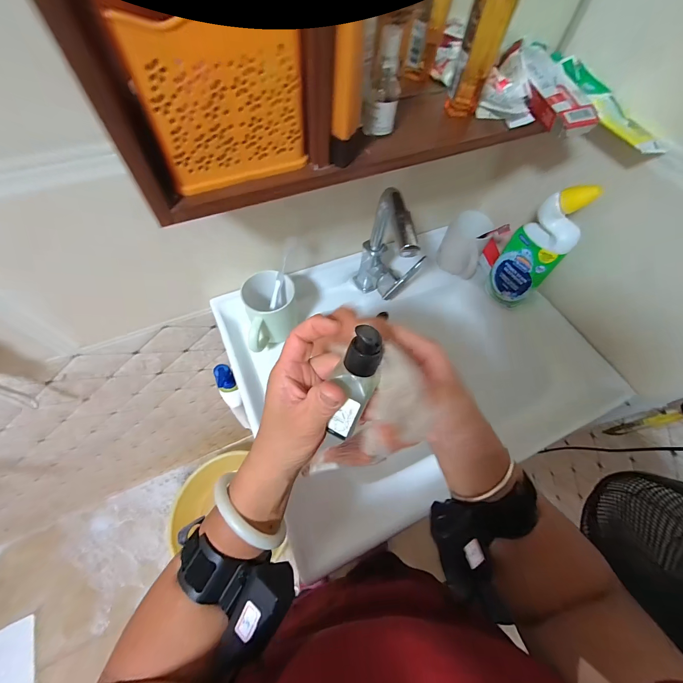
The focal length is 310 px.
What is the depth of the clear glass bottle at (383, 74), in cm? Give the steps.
Edges: (396, 24), (376, 137)
Physical size: about 11.8 cm
Apparent size = sqrt((396 - 376)^2 + (137 - 24)^2) = 115 px
Depth = focal length * physical size / apparent size = 310 * 11.8 / 115 = 31.8 cm
